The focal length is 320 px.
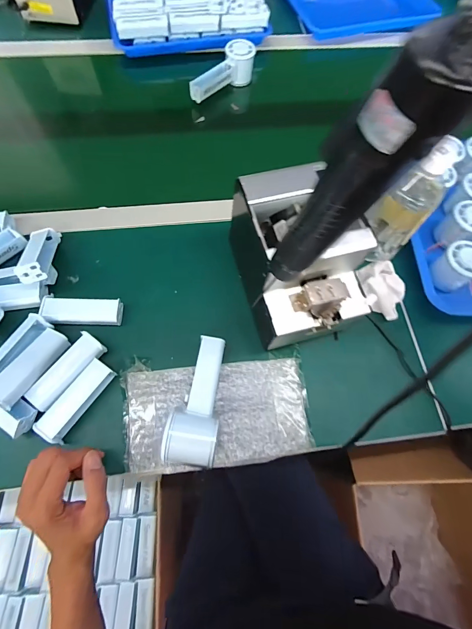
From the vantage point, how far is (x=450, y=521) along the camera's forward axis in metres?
0.938

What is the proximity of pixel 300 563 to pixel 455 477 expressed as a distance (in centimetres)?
50.4

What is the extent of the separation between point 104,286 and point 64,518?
11.42 inches

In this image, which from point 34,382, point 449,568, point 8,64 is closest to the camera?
point 34,382

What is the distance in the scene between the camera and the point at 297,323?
382 millimetres

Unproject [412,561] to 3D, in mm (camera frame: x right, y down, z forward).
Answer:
(517, 723, 999)

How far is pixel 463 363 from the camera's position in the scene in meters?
0.569

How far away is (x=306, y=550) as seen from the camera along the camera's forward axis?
0.510 metres

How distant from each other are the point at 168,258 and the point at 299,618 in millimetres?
549

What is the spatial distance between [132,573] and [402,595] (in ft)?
2.693

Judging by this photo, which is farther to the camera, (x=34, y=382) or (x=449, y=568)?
(x=449, y=568)

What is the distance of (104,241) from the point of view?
0.489m

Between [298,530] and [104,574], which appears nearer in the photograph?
[298,530]

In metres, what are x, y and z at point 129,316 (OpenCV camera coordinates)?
(-0.155, 0.001, 0.462)

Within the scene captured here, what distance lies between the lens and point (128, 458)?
1.294 ft

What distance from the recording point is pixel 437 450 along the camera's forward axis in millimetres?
792

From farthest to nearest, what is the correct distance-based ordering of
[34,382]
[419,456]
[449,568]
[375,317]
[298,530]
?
[449,568], [419,456], [298,530], [375,317], [34,382]

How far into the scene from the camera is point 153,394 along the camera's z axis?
419mm

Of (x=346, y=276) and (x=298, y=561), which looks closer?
(x=346, y=276)

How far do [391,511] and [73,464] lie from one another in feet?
3.444

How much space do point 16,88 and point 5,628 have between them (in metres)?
2.744

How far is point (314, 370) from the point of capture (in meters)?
0.446

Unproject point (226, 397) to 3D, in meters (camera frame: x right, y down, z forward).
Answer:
(-0.013, 0.107, 0.424)
